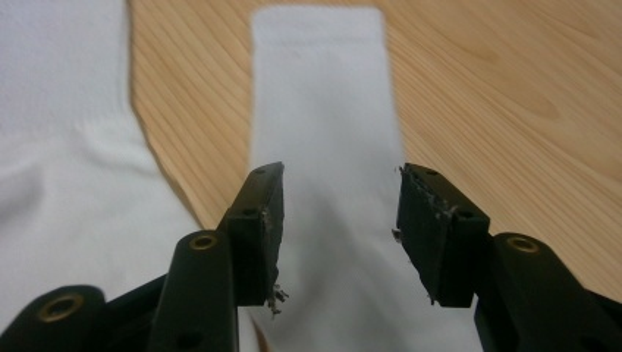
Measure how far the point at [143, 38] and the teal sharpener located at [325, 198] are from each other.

no teal sharpener visible

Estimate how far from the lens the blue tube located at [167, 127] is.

can't see any blue tube

Does the photo show a white cloth strip? (Y/N)

Y

If you stretched a string from the point at [47, 40] straight to the point at [153, 236], how long would it be?

about 4.8 inches

